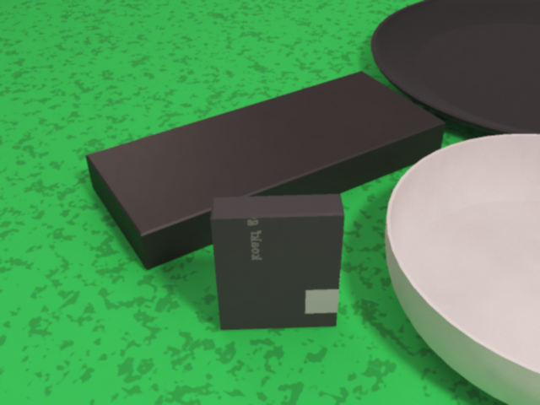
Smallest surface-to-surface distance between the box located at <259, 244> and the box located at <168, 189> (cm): 3.5 centimeters
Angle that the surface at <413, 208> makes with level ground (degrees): 68°
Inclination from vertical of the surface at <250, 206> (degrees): 90°
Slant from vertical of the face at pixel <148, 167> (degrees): 90°
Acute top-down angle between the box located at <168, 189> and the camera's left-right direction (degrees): 31°
